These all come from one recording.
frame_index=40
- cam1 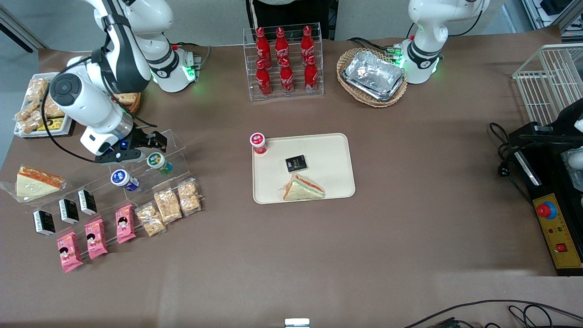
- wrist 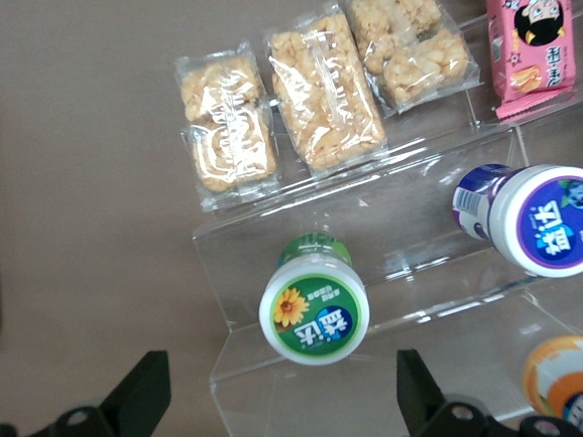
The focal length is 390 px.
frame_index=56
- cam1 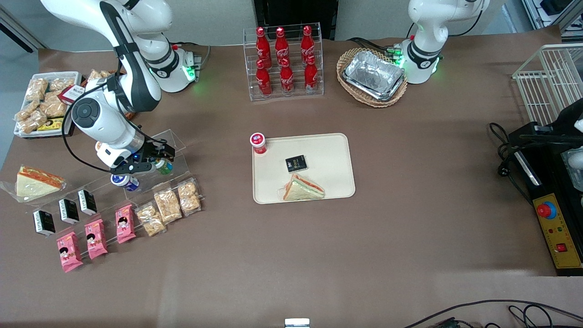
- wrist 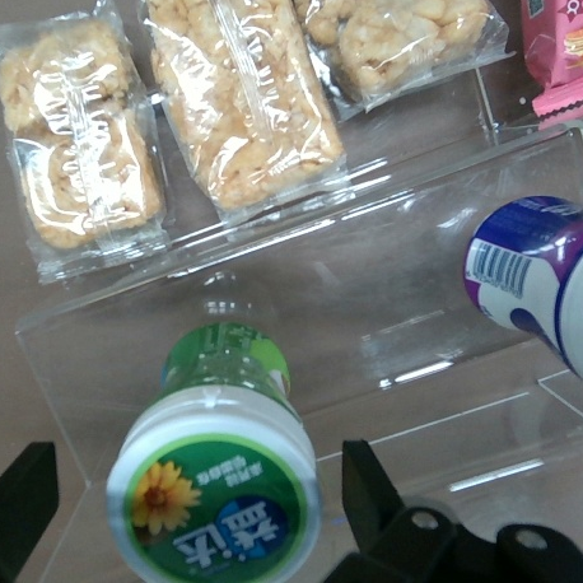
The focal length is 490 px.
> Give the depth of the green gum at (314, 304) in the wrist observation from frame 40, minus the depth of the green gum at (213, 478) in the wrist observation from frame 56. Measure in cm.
7.3 cm
